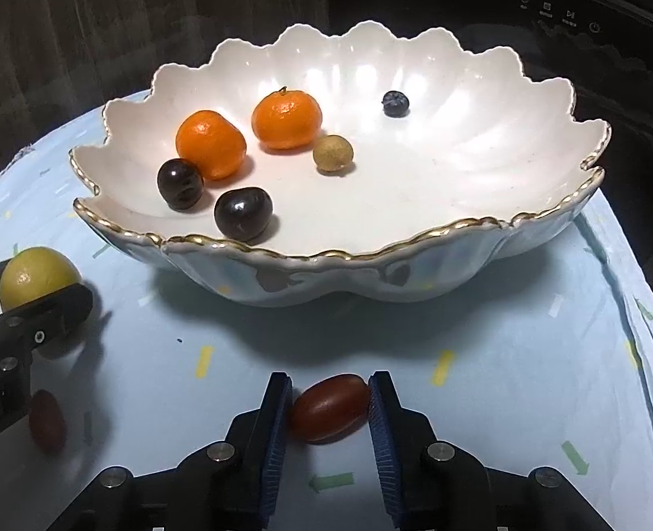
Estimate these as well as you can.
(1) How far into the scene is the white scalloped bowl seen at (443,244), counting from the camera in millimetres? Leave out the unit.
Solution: 82
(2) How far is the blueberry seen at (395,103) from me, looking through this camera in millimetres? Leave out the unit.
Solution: 252
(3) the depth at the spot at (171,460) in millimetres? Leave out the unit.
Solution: 111
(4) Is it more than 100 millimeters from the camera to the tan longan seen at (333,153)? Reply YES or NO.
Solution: YES.
